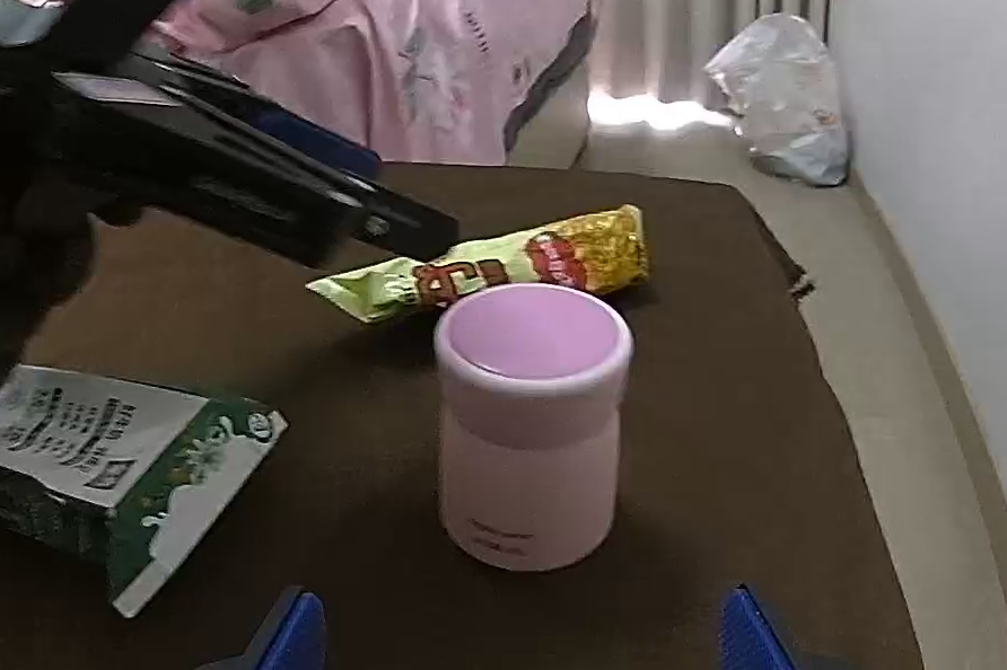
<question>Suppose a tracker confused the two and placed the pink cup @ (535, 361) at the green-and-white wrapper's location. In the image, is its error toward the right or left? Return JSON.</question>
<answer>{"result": "left"}</answer>
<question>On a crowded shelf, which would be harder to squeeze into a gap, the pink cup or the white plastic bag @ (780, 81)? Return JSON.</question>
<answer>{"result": "the white plastic bag"}</answer>
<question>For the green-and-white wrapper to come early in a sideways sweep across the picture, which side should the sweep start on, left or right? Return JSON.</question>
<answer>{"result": "left"}</answer>
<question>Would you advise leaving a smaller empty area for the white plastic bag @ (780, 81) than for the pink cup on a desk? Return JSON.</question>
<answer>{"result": "no"}</answer>
